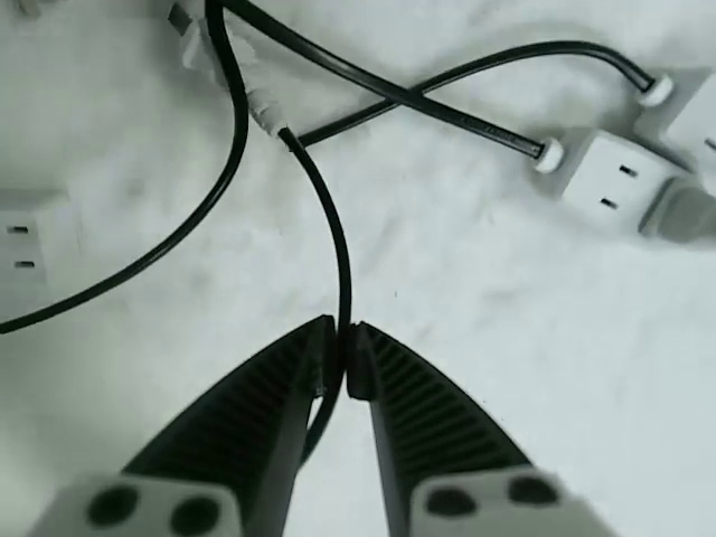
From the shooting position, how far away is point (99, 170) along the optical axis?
0.582ft

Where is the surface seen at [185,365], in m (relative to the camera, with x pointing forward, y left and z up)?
(0.203, 0.067, -0.041)

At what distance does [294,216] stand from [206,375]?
75 millimetres

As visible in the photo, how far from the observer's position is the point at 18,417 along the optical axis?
8.11 inches

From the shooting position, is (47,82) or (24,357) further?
(24,357)

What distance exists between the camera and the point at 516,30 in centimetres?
17.1

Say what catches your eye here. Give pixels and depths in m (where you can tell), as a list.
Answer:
- thin black cable [339, 241]
- white outlet socket [609, 185]: 0.169 m

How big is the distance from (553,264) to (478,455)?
0.425 feet

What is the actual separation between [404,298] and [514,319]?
0.046m

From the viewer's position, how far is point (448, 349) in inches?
8.19

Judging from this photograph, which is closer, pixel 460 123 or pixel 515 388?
pixel 460 123

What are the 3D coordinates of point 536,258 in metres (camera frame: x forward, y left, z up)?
(0.198, -0.072, 0.001)

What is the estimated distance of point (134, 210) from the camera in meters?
0.183

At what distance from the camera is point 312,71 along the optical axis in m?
0.171

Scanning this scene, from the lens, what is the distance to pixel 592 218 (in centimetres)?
17.3

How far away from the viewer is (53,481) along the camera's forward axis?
21.6 centimetres

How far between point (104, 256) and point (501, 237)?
0.487ft

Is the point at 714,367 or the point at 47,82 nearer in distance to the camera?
the point at 47,82
